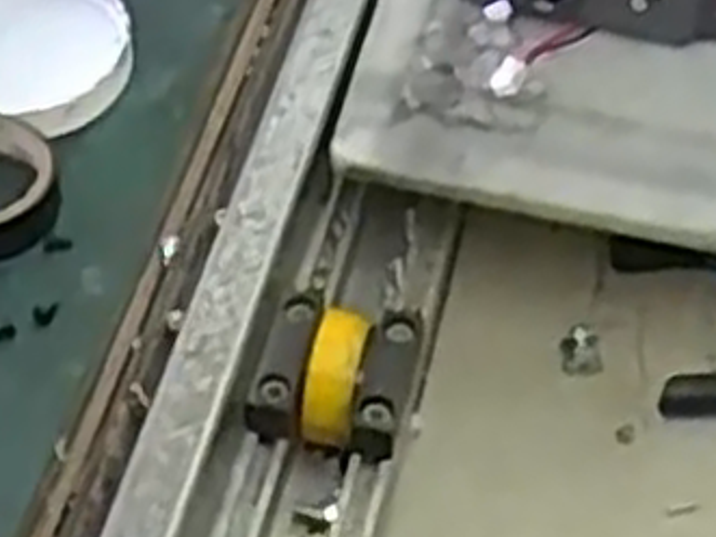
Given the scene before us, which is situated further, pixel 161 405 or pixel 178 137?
pixel 178 137

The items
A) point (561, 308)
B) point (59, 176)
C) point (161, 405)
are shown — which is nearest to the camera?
point (161, 405)

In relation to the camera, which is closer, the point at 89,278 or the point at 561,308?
the point at 89,278

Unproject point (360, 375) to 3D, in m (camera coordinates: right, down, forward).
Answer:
(0.001, 0.036, 0.536)

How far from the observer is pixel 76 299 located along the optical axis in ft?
1.75

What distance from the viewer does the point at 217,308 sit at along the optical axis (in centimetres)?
52.6

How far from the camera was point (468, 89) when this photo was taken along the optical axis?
607 millimetres

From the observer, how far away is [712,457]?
1.938 ft

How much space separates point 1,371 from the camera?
51.1 cm

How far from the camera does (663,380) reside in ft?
2.00

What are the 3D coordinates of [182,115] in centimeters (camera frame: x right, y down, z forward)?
(-6.7, -5.8, 59.5)

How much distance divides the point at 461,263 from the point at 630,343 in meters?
0.07

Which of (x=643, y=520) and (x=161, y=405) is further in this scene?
(x=643, y=520)

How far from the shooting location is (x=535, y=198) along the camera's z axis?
22.89 inches

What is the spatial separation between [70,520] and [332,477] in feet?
0.37

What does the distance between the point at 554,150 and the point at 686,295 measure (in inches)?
3.55

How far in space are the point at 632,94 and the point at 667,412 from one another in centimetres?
12.1

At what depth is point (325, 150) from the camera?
592mm

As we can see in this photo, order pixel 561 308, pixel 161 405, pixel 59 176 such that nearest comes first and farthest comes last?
pixel 161 405 → pixel 59 176 → pixel 561 308

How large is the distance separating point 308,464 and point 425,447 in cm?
4.9

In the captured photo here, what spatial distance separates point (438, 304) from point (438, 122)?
71 mm

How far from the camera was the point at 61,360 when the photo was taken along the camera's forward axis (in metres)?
0.51

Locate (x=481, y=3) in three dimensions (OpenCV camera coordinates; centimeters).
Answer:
(4.9, -10.5, 62.9)
